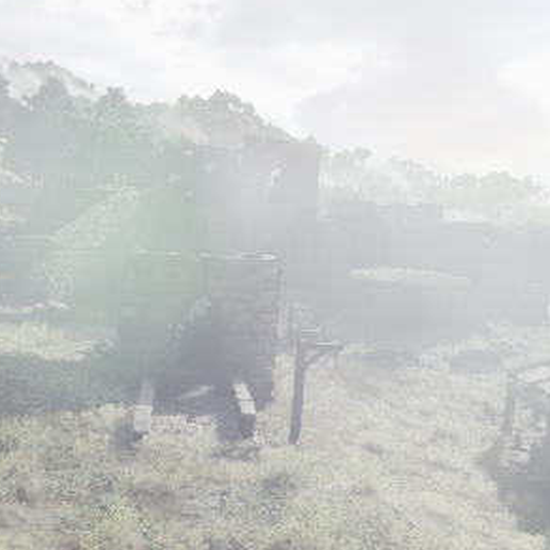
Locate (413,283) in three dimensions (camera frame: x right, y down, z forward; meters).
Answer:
(9.05, 0.41, 38.83)

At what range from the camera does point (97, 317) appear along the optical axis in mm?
36172

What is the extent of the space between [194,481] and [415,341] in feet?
72.6

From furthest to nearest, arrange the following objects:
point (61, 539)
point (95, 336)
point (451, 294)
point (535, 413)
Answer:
point (451, 294) → point (95, 336) → point (535, 413) → point (61, 539)

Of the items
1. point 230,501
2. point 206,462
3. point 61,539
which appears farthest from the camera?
point 206,462

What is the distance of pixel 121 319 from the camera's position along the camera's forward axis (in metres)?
24.3

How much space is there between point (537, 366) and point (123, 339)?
1650 centimetres

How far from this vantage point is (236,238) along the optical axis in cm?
4507

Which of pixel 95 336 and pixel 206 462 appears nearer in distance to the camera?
pixel 206 462

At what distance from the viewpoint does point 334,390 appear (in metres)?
28.9

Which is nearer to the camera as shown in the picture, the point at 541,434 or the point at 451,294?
the point at 541,434

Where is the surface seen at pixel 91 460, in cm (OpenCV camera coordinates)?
(-453, 451, 1731)

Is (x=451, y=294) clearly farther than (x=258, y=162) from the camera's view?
No

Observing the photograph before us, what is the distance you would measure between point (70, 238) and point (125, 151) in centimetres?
1913

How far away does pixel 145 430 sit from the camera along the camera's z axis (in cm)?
1862

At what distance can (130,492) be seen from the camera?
1615cm

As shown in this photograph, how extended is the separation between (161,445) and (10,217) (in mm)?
46405

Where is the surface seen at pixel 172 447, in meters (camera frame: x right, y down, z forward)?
(-2.69, 4.55, 18.42)

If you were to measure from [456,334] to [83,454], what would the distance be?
25808 mm

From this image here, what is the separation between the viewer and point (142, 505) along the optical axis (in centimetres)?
1550

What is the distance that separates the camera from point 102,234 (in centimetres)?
3945

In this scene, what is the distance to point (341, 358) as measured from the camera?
33.2 m

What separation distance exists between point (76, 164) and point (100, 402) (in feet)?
123
